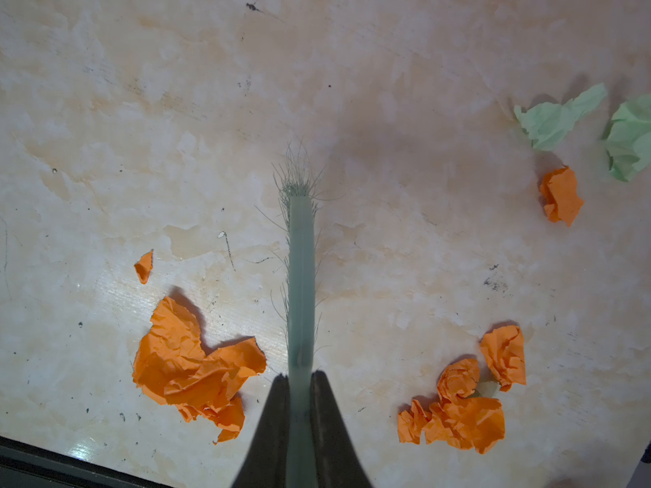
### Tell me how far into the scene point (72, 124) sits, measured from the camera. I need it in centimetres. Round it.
20 centimetres

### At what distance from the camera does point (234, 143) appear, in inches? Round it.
9 inches

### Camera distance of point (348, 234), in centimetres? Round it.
26 centimetres

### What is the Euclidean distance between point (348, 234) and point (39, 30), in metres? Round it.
0.29 metres

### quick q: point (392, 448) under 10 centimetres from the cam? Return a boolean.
false

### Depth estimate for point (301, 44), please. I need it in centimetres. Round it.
23 centimetres

